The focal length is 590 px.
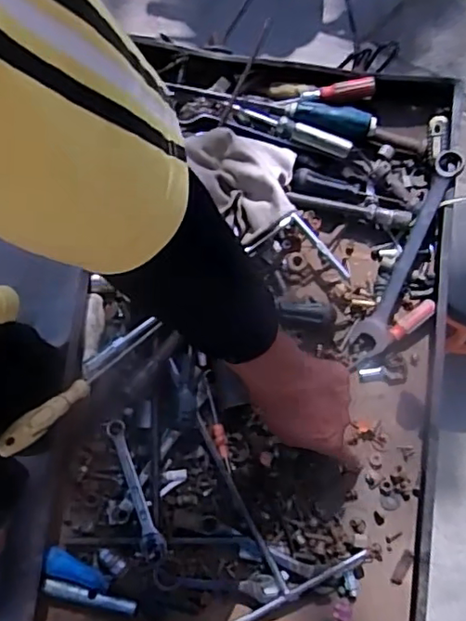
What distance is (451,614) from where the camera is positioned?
115.8cm

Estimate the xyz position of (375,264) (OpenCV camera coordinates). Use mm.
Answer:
(162, -53, 680)

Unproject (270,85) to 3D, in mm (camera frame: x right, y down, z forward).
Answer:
(44, -260, 699)

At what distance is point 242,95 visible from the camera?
0.71 m

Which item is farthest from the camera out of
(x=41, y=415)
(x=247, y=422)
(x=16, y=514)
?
(x=16, y=514)

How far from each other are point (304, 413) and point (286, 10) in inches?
46.48

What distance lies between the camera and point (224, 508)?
0.62m

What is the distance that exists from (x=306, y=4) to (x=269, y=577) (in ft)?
4.20

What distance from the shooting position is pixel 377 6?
4.972 feet

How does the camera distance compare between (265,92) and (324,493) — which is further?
(265,92)

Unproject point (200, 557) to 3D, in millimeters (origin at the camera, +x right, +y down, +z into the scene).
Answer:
(-33, 258, 611)

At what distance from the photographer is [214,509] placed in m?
0.62

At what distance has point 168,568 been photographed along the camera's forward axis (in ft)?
1.98

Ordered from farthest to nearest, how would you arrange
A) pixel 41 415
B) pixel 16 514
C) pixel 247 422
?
pixel 16 514, pixel 247 422, pixel 41 415

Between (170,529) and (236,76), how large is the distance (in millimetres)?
509

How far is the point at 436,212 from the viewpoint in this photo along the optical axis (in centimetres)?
65.8

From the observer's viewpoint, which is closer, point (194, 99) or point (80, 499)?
point (80, 499)

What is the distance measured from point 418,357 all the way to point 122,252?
1.469ft

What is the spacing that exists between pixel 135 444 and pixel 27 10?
490 mm

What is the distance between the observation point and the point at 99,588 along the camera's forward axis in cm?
58.6

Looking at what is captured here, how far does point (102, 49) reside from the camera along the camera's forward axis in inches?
8.90

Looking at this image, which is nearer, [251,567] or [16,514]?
[251,567]

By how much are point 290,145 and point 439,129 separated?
0.17 m
